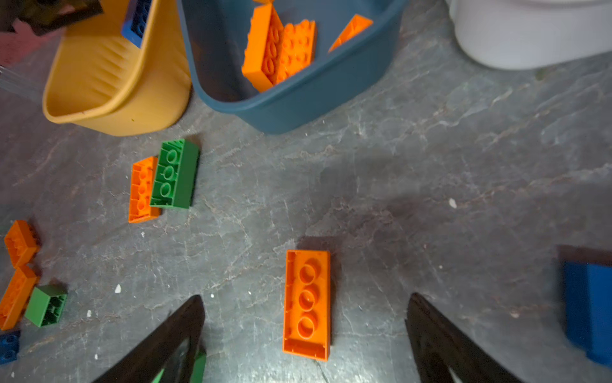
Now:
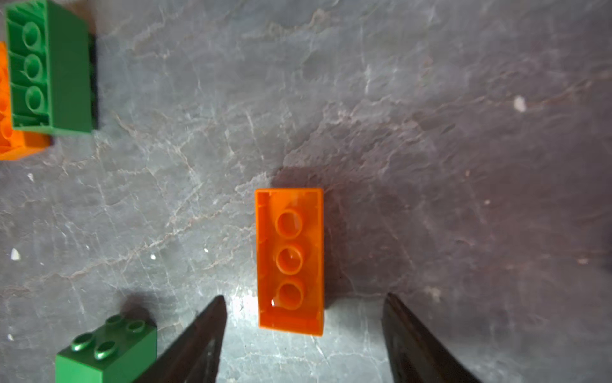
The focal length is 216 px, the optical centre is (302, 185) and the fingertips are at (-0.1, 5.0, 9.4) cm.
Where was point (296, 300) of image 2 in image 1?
[310, 332]
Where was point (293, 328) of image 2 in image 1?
[307, 353]
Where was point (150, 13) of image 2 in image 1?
[233, 142]
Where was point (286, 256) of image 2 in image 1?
[304, 298]
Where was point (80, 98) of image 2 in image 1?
[187, 188]
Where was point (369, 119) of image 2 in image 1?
[360, 208]
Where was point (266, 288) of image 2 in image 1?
[289, 321]
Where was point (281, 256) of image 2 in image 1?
[301, 297]
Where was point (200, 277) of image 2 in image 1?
[242, 314]
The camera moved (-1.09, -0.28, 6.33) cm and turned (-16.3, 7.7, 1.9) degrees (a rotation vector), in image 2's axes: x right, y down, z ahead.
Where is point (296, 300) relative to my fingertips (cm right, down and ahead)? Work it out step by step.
In image 1: (310, 332)
Lens distortion: small
Without the rotation = (310, 332) rotated by (16.3, -7.7, -1.9) degrees = (285, 255)
Shift in y = 255 - 300 = -45 px
Pixels from centre = 255 - 185 = 70 px
Depth = (focal length · move down - pixels from centre · move ahead) / shift = (216 · (-0.28) - 70 · 6.33) / (-45) = (-60.48 - 443.1) / (-45) = -503.58 / (-45) = 11.2 cm
Right of the camera ≈ -0.3 cm
Down from the camera ≈ 5.6 cm
From the fingertips = (right, down, depth) - fingertips = (-0.3, 5.6, 11.2) - (-0.1, 5.0, 9.4) = (-0.2, 0.6, 1.8) cm
Between the fingers? maybe
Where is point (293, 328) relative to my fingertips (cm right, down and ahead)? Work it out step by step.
In image 1: (307, 353)
Lens distortion: small
Without the rotation = (307, 353) rotated by (16.3, -7.7, -1.9) degrees = (283, 271)
Shift in y = 271 - 328 = -57 px
Pixels from centre = 271 - 185 = 86 px
Depth = (focal length · move down - pixels from centre · move ahead) / shift = (216 · (-0.28) - 86 · 6.33) / (-57) = (-60.48 - 544.38) / (-57) = -604.86 / (-57) = 10.6 cm
Right of the camera ≈ -0.4 cm
Down from the camera ≈ 6.6 cm
From the fingertips = (right, down, depth) - fingertips = (-0.4, 6.6, 10.6) - (-0.1, 5.0, 9.4) = (-0.3, 1.6, 1.2) cm
Between the fingers? no
